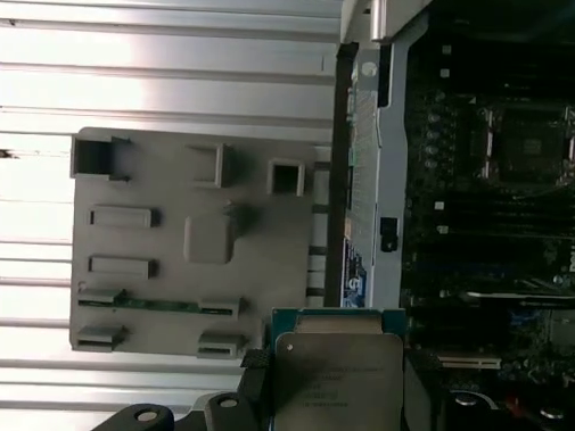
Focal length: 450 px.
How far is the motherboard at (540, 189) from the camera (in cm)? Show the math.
True size ≈ 31.0 cm
Edges: (537, 381), (544, 46)
Size in pixels = sqrt((544 - 537)^2 + (381 - 46)^2) = 335 px
Distance = focal length * true size / size in pixels = 450 * 31.0 / 335 = 41.6 cm
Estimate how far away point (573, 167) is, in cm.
40.6
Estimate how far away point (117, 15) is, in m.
0.41
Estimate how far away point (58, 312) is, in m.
0.42
